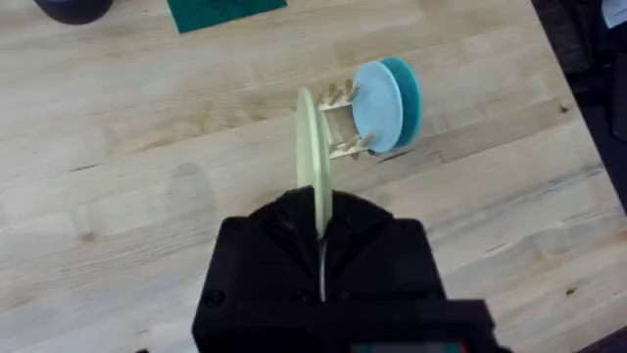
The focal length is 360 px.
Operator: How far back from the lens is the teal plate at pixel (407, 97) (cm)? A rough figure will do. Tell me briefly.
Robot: About 43cm from the camera.
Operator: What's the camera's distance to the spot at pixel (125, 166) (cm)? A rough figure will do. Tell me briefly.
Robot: Maybe 45cm.
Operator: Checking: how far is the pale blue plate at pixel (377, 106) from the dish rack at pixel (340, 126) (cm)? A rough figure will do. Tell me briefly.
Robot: About 7cm apart.
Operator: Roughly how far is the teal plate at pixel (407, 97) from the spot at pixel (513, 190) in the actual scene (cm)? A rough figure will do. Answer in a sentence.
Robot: It comes to 25cm.
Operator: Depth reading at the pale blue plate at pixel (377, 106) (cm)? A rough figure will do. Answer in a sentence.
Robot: The depth is 46cm.
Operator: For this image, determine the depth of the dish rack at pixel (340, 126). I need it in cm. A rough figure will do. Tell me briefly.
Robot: 51cm, roughly.
